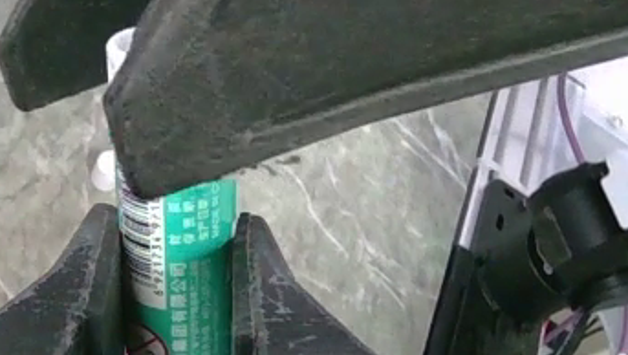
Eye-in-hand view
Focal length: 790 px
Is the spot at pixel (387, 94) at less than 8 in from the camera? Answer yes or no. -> yes
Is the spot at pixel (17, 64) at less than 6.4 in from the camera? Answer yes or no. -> yes
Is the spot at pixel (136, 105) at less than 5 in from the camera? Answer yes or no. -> yes
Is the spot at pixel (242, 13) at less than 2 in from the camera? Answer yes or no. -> no
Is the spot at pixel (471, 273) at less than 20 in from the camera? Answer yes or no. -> no
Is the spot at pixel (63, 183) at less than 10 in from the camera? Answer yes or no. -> no
